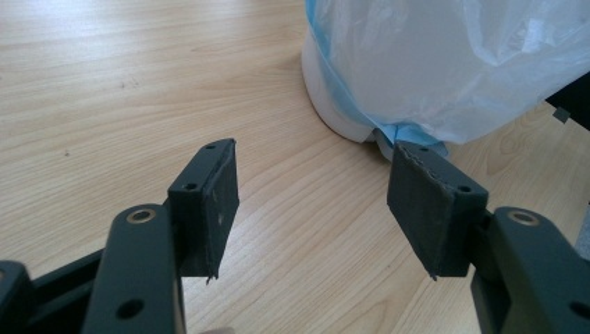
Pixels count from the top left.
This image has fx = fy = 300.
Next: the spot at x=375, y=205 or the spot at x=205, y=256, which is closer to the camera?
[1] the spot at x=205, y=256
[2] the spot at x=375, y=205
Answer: 1
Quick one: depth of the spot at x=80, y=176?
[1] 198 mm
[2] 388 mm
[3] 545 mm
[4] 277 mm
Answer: 1
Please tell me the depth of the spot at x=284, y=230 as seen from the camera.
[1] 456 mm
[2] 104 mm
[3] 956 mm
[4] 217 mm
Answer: 4
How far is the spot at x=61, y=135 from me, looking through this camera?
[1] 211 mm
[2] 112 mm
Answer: 1
